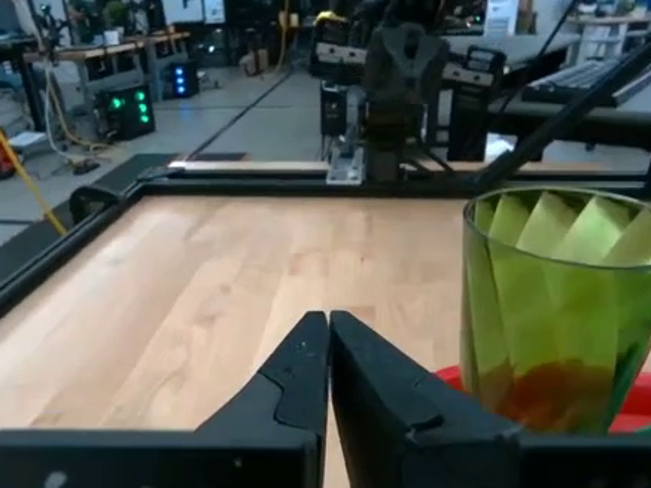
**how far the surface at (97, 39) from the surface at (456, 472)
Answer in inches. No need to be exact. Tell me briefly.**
The distance from the surface at (97, 39) to the surface at (456, 472) is 195 inches.

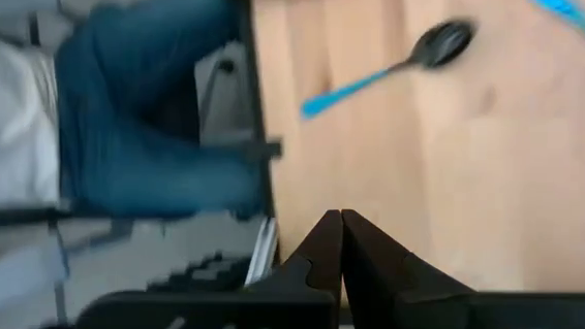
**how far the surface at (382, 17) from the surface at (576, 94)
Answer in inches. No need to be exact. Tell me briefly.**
The distance from the surface at (382, 17) to the surface at (576, 94) is 8 inches.

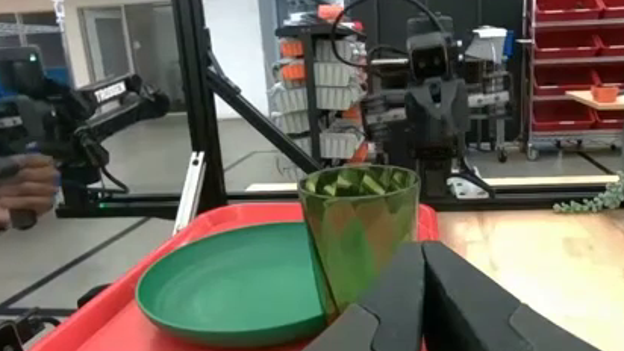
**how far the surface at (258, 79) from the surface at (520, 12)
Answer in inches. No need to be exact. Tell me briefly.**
The distance from the surface at (258, 79) to the surface at (520, 12) is 110 inches.

